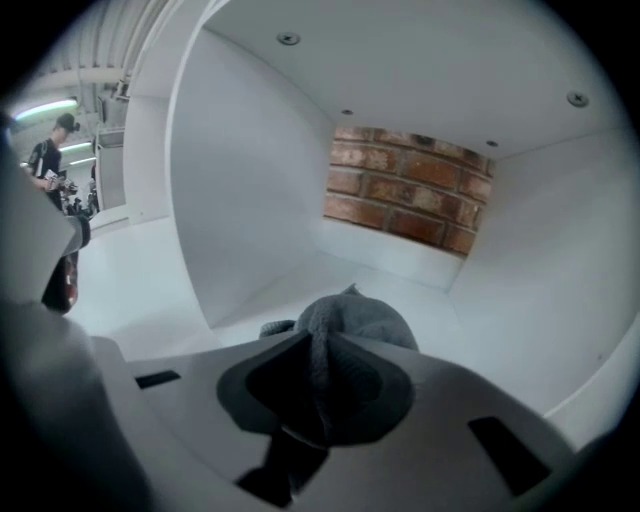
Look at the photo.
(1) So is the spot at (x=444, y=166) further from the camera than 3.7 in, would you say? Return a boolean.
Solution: true
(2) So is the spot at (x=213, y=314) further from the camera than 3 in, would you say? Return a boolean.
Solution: true
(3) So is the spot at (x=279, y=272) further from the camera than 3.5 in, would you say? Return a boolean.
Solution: true
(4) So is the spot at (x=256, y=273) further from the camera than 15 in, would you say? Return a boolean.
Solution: false
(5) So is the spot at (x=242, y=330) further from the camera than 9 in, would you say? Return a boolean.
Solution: false
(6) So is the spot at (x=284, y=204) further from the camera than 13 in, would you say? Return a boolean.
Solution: false
